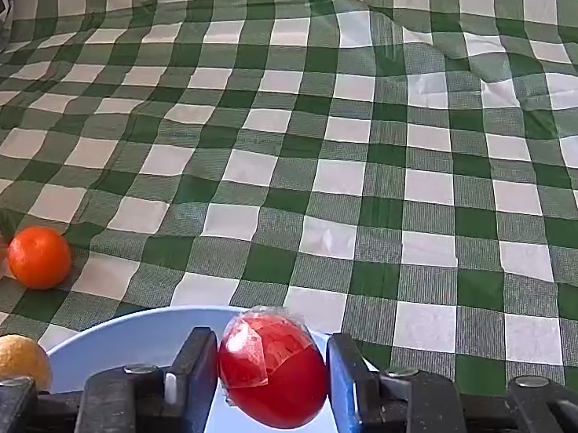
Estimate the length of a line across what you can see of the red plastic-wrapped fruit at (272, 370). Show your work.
True span ≈ 2.9 cm
Endpoints: (252, 311), (293, 428)
Span in pixels = sqrt((293 - 252)^2 + (428 - 311)^2) = 124 px
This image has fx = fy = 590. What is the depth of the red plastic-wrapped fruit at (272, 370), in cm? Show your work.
Distance = focal length * true span / span in pixels = 590 * 2.9 / 124 = 13.8 cm
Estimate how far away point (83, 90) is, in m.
0.487
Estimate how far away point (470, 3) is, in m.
0.493
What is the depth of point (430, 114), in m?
0.447
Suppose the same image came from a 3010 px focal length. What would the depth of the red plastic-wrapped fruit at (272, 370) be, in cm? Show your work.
Distance = focal length * true span / span in pixels = 3010 * 2.9 / 124 = 70.4 cm
